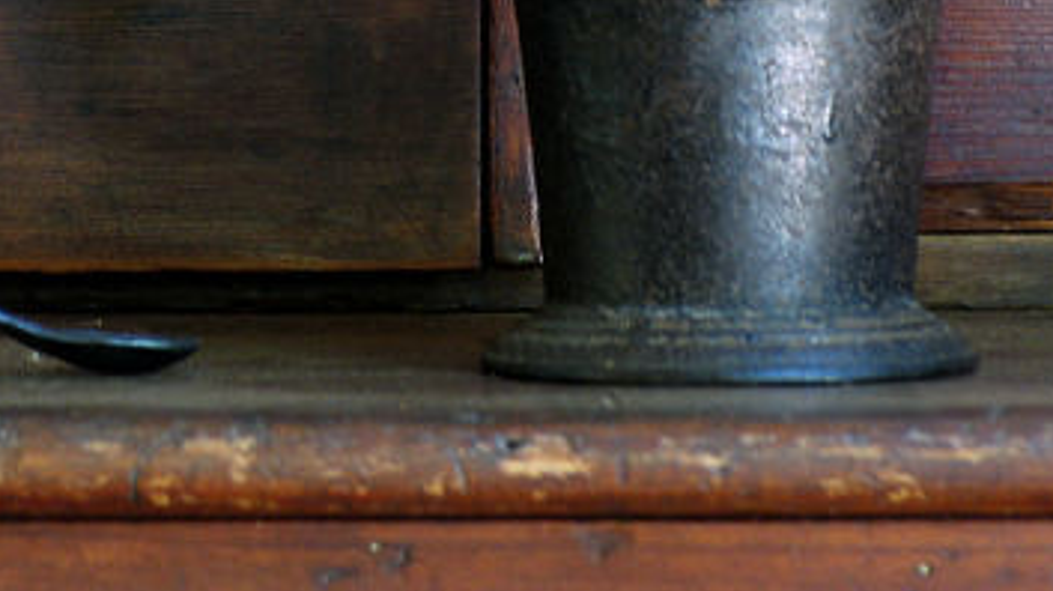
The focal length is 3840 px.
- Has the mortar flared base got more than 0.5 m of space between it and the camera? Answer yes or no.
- Yes
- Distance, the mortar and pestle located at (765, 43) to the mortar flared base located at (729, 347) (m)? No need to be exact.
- Approximately 0.07 m
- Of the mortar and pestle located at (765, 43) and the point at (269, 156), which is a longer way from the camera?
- The point at (269, 156)
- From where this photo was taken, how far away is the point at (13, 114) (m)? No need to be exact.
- Approximately 1.03 m
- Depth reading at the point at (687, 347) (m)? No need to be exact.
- Approximately 0.87 m
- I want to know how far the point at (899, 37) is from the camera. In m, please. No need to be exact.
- Approximately 0.89 m
